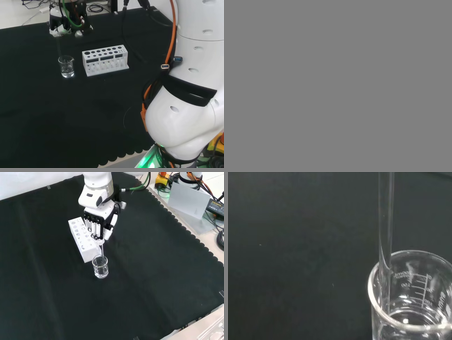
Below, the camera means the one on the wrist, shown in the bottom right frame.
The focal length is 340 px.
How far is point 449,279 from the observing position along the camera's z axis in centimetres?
25.4

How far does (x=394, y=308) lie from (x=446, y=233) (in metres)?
0.141

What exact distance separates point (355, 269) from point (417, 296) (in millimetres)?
95

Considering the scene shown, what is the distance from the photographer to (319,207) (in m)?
0.446

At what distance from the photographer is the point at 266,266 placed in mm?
389

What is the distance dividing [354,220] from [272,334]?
172mm

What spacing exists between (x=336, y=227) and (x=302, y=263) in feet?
0.219

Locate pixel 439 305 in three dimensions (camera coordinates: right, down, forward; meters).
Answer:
(0.082, 0.041, 0.287)

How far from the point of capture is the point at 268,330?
337 millimetres

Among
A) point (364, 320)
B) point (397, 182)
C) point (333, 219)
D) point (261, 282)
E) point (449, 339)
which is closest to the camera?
point (449, 339)

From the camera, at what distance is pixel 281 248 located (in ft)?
1.326

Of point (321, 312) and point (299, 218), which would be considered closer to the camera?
point (321, 312)

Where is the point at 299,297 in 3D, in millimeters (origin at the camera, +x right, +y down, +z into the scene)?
(-42, 43, 358)

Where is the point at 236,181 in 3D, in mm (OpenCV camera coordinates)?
(-151, -110, 497)

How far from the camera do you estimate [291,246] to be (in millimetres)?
406

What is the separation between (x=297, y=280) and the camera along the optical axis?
372 millimetres

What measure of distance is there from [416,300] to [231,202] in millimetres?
293

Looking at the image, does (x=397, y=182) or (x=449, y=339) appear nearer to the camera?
(x=449, y=339)

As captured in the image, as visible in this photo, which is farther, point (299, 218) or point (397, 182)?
point (397, 182)

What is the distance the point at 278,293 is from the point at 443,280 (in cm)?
17.6

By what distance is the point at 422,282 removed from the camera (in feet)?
0.926

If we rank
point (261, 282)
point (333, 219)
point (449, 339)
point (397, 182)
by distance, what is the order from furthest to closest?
point (397, 182), point (333, 219), point (261, 282), point (449, 339)

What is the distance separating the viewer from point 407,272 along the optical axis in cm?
27.6
